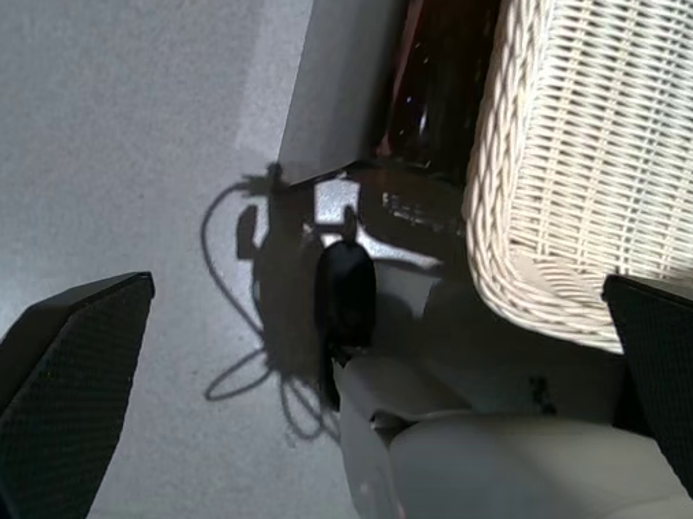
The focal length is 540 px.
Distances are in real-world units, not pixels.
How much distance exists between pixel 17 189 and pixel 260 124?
0.285 metres

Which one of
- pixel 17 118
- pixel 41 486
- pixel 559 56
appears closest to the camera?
pixel 41 486

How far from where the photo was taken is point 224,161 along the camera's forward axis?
1.979 ft

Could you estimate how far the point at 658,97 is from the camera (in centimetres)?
29.2

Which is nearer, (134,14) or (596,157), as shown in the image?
(596,157)

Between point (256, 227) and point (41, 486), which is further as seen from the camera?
point (256, 227)

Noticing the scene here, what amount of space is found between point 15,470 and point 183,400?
0.572 m

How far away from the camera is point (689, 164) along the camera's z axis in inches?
11.76

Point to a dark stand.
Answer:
(450, 44)

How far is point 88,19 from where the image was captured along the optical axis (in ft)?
1.939

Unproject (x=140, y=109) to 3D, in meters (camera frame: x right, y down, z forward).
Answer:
(-0.235, -0.170, 0.596)

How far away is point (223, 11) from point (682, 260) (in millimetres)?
526

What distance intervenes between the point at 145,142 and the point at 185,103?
0.064m

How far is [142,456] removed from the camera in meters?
0.599

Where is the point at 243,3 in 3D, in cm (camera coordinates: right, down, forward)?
(-11.8, -29.5, 60.3)

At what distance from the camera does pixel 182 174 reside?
1.967 ft

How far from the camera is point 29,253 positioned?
0.588 metres

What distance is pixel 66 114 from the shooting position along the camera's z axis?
0.589 m
